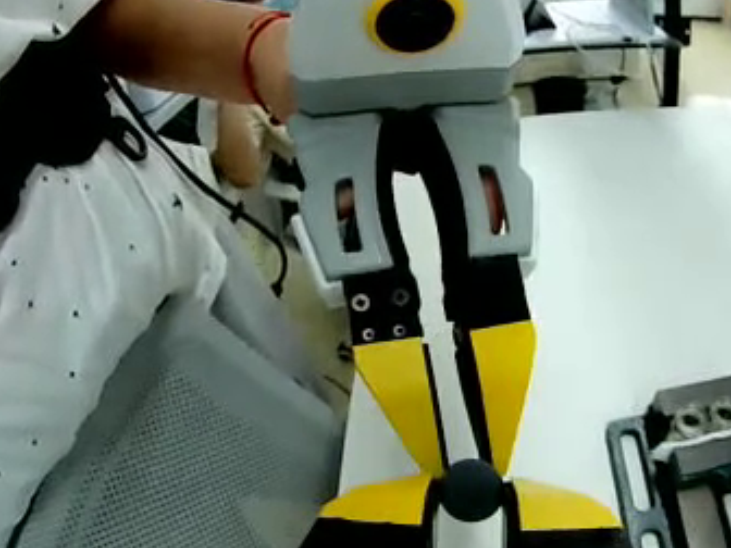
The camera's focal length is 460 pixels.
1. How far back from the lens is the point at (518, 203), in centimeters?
About 14.8 cm from the camera.
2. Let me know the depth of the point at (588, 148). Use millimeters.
536 mm from the camera.
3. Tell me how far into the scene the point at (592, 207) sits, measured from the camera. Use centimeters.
That's 44.6 cm.
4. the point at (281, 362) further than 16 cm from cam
Yes.
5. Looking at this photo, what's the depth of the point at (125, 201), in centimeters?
22.5 cm.
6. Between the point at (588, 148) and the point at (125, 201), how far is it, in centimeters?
It comes to 53.6 cm.
